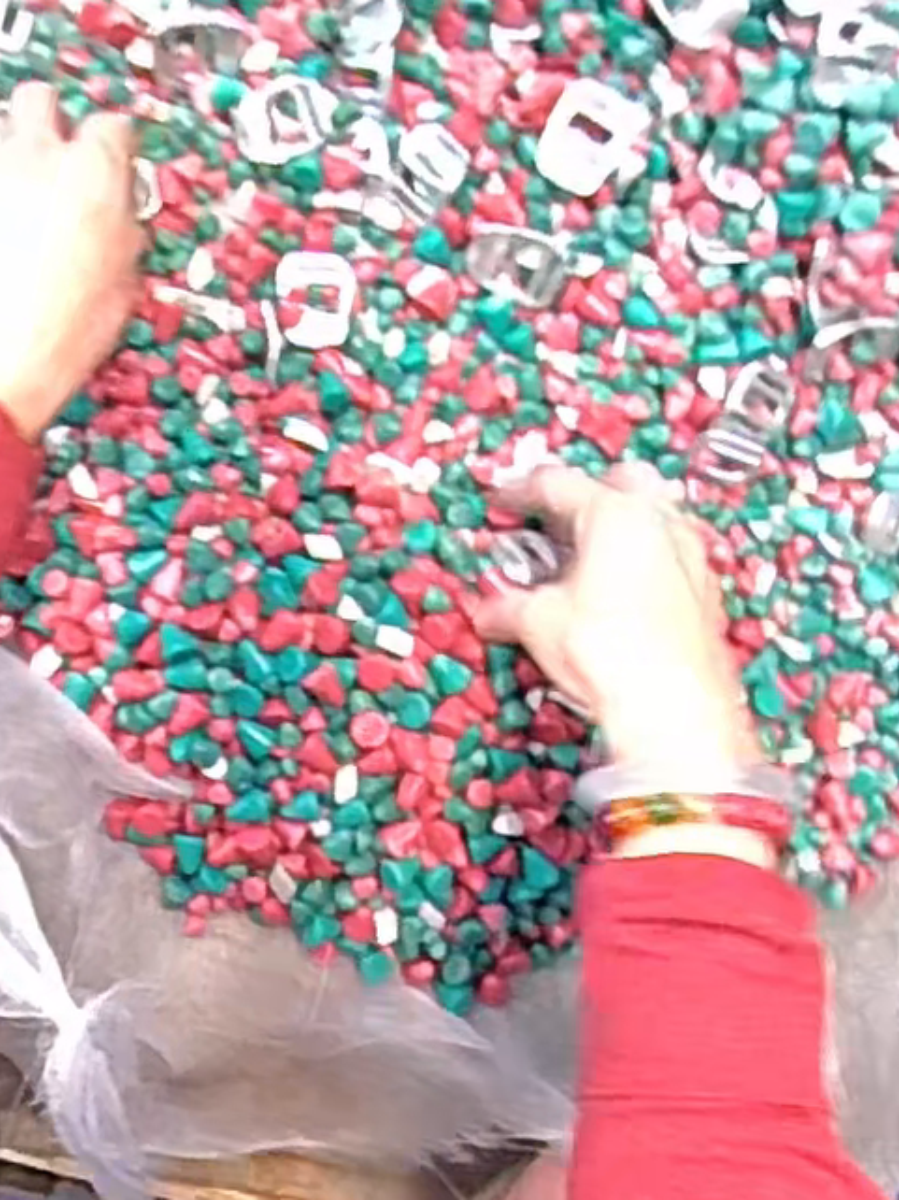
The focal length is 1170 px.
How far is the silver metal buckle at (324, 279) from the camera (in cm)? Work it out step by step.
Edges: (316, 252), (316, 350)
Physical size ≈ 4.2 cm
Apparent size = 350 − 252 = 98 px
Depth = focal length × physical size / apparent size = 1170 × 4.2 / 98 = 50.1 cm
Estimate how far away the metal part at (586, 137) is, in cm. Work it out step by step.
Edges: (616, 91), (566, 192)
Physical size ≈ 4.5 cm
Apparent size = √((616 − 566)² + (192 − 91)²) = 113 px
Depth = focal length × physical size / apparent size = 1170 × 4.5 / 113 = 46.6 cm
